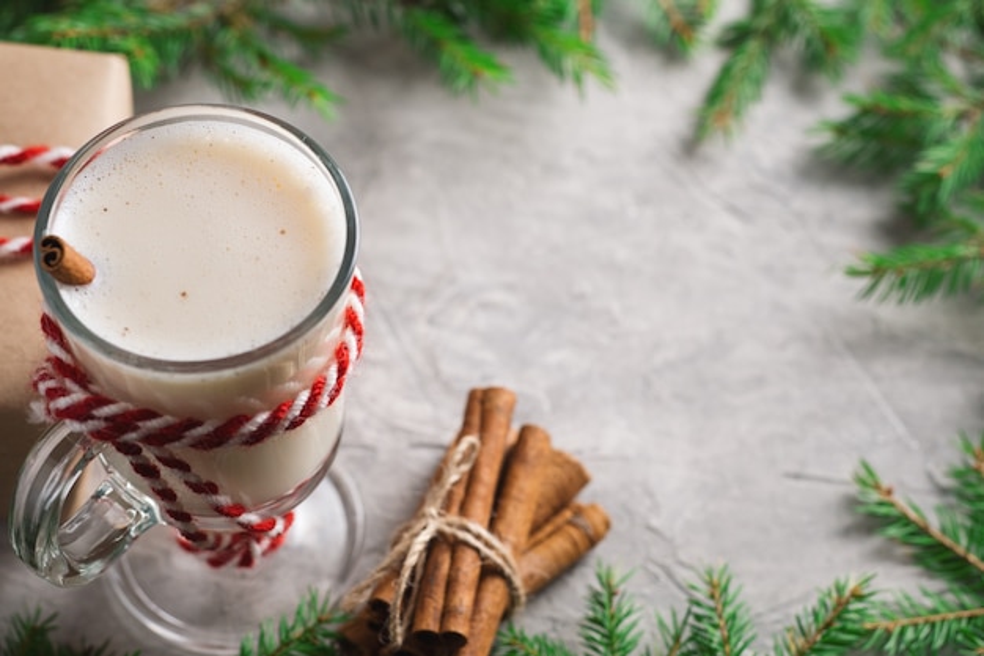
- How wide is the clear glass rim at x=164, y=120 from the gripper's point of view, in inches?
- 2.9in
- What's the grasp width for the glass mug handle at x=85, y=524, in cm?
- 3.3cm
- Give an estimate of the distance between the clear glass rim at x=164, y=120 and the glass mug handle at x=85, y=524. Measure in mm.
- 109mm
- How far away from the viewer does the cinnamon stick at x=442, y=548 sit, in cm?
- 50.1cm
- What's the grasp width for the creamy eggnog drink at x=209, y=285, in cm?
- 6.9cm
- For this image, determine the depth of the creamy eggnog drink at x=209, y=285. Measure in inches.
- 16.2in
